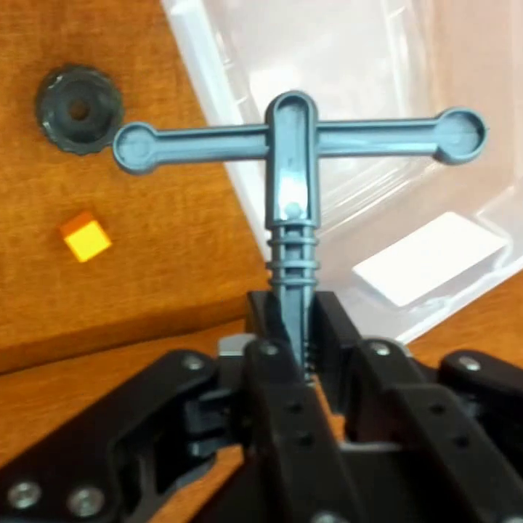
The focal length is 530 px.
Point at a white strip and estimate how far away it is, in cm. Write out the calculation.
Position in the image: (449, 244)
Endpoints: (375, 288), (480, 226)
Size in the image = sqrt((480 - 375)^2 + (288 - 226)^2) = 122 px
Real size ≈ 11.4 cm
Depth = focal length * real size / size in the image = 530 * 11.4 / 122 = 49.5 cm
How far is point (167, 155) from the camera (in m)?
0.157
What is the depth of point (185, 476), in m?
0.118
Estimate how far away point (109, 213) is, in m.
0.420
